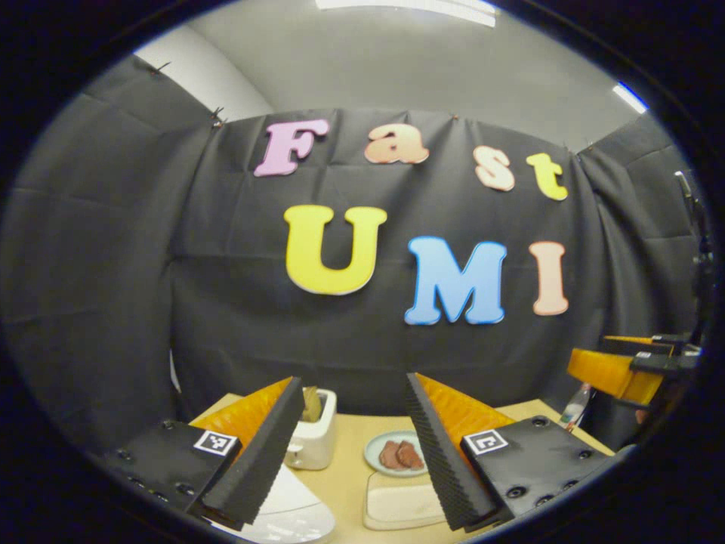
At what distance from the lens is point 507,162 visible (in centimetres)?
83.2

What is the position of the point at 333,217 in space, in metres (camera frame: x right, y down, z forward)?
(-0.105, -0.228, 0.856)

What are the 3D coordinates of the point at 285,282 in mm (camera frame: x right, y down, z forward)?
(-267, 40, 809)

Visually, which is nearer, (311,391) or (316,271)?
(311,391)

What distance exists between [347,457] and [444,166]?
1.169m

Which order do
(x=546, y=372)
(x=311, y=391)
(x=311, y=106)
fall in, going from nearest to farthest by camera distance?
(x=311, y=391) < (x=546, y=372) < (x=311, y=106)

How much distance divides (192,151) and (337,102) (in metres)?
1.963

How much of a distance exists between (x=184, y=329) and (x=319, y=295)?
62.6cm

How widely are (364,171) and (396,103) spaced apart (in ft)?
6.370

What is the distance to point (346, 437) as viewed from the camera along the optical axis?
58.4 cm

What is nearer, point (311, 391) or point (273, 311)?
point (311, 391)

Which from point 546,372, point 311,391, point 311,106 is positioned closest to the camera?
point 311,391

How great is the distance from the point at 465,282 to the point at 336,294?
44.8 centimetres

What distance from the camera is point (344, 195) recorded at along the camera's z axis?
2.820ft

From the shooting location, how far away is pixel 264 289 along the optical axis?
0.807 metres

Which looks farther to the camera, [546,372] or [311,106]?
[311,106]

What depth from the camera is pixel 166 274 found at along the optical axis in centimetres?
76.6

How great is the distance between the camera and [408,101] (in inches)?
74.01

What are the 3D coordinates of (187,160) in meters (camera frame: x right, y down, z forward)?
(-0.816, -0.605, 0.799)

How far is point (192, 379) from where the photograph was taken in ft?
2.527

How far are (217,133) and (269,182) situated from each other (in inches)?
22.52

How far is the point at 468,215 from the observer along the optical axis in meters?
0.812

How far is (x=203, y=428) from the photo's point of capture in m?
0.066
